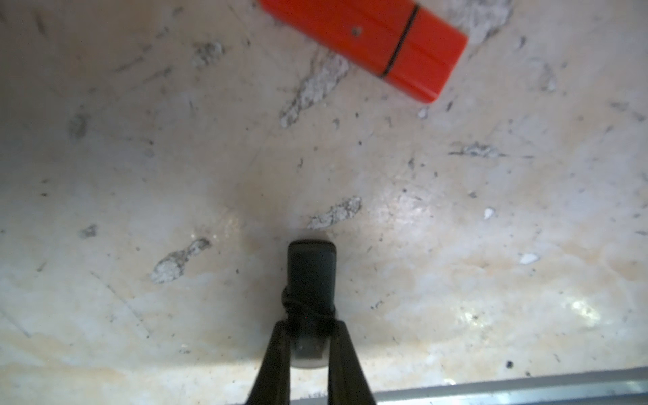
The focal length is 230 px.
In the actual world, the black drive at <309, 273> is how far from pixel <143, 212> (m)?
Roughly 0.061 metres.
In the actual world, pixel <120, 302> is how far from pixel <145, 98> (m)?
Roughly 0.075 metres.
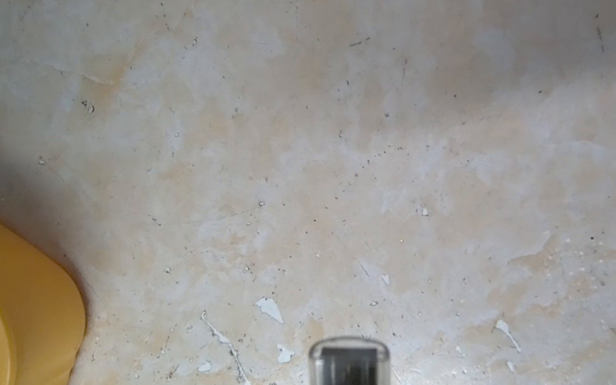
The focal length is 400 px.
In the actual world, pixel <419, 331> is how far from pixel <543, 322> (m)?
Roughly 0.068 metres.
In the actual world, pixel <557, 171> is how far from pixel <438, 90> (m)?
Roughly 0.075 metres.
